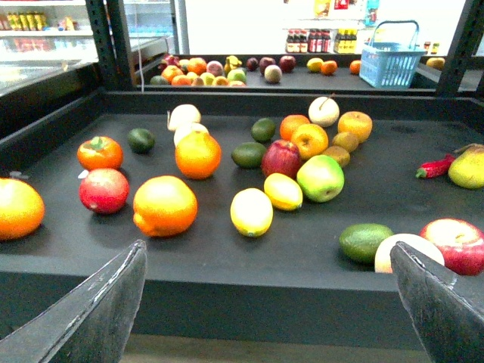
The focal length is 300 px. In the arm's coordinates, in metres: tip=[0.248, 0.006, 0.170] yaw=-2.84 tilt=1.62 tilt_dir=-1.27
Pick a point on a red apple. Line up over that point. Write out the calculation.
Red apple: at (466, 253)
Where the gripper would land: below the image
Error right in the image ≈ 0.273 m
Error up in the image ≈ 0.220 m
Image right, in the arm's axes = (cos(yaw), sin(yaw)) = (cos(-2.84), sin(-2.84)) = (-0.955, -0.297)
Image up, in the arm's axes = (-sin(yaw), cos(yaw)) = (0.297, -0.955)
Move = error right * image right + error up * image up = 0.273 * (-0.955, -0.297) + 0.220 * (0.297, -0.955) = (-0.195, -0.291) m
Goal = tip + move = (0.248, 0.006) + (-0.195, -0.291) = (0.053, -0.285) m
Length of the move = sqrt((-0.195)^2 + (-0.291)^2) = 0.350 m
Lined up before moving (within 0.02 m)? 0.350 >= 0.02, so no
